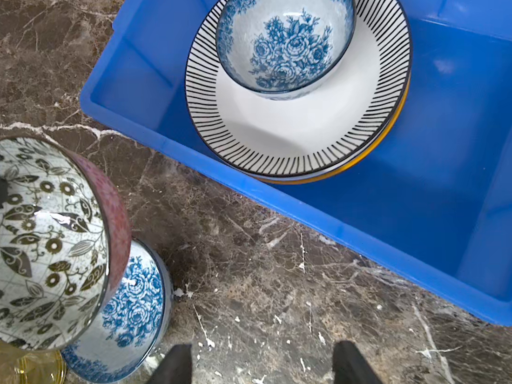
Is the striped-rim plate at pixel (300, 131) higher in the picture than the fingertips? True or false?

True.

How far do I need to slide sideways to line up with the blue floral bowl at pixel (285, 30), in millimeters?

Approximately 26 mm right.

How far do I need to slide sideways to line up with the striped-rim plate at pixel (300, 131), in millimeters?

Approximately 38 mm right.

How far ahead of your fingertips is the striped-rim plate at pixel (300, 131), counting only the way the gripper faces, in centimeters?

Around 21.4 cm to go.

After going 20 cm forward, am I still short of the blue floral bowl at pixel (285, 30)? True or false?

True.

